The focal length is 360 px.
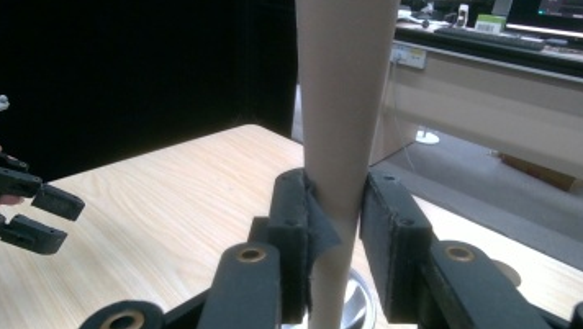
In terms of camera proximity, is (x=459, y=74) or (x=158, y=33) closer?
(x=158, y=33)

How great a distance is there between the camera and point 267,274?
6.2cm

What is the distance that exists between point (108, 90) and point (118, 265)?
80.5 centimetres

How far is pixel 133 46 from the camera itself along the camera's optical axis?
3.484ft

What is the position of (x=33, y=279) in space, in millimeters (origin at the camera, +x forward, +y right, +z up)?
(370, -267, -119)

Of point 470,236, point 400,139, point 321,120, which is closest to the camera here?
point 321,120

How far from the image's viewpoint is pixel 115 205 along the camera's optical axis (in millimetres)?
487

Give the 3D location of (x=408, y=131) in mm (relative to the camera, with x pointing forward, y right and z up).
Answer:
(2111, 702, 195)

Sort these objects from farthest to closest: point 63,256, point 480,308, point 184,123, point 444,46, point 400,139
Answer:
point 400,139 > point 444,46 > point 184,123 > point 63,256 > point 480,308

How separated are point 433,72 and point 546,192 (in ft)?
3.257

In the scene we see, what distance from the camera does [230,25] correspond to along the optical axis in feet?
4.314

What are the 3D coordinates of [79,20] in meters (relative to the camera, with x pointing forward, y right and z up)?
(0.930, -0.542, 0.369)

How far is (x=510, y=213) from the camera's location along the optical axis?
1678 millimetres

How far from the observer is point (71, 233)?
433 millimetres

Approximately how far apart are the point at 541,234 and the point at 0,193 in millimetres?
1875

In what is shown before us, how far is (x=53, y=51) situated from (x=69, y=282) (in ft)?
2.506

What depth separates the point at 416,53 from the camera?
5.132ft

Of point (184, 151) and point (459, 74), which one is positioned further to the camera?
point (459, 74)

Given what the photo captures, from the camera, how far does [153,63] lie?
1127mm

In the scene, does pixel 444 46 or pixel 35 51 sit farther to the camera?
pixel 444 46

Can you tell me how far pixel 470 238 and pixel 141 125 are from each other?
102.9 cm

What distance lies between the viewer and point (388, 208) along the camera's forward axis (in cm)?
7.6

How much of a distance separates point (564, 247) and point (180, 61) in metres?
1.718
